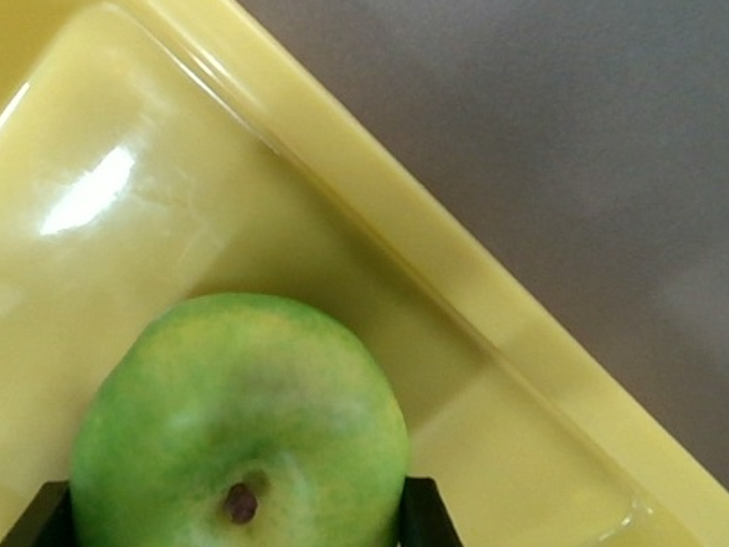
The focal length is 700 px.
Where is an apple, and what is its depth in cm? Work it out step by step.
Location: (242, 445)
Edge pixels: (73, 449), (398, 499)
Size in pixels = sqrt((398 - 73)**2 + (499 - 449)**2) = 329 px
Physical size ~ 6.7 cm
Distance = focal length * physical size / size in pixels = 700 * 6.7 / 329 = 14.3 cm
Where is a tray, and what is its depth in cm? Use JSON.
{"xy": [62, 144], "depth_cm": 18.0}
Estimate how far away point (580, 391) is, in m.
0.157
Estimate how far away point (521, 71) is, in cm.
16.4
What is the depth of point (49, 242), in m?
0.192
